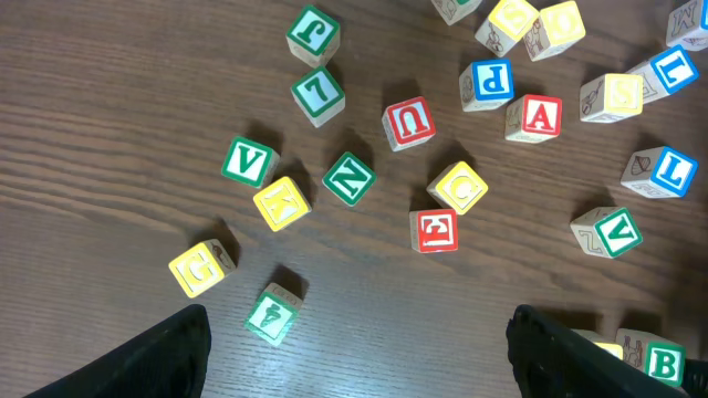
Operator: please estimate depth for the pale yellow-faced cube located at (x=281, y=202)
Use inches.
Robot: 10.1 in
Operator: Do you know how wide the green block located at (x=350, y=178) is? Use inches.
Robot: 1.2 in
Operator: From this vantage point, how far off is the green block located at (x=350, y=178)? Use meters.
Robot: 0.260 m
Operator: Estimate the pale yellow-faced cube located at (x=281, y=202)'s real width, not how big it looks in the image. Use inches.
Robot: 1.2 in
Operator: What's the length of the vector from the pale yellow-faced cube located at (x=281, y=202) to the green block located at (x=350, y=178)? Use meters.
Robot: 0.052 m
